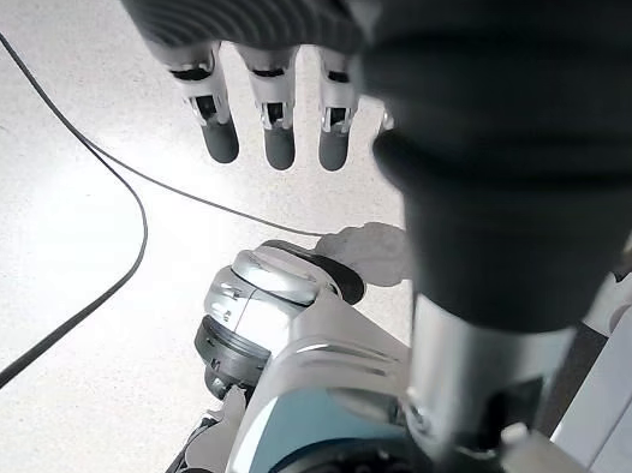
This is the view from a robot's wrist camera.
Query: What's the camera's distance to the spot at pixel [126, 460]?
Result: 59.6 cm
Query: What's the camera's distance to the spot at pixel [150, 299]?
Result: 60.2 cm
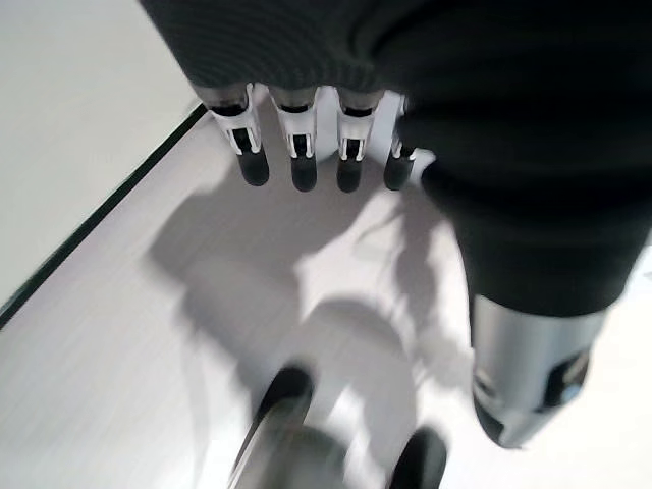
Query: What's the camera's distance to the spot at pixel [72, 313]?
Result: 47.4 cm
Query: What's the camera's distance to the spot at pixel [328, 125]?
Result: 52.9 cm
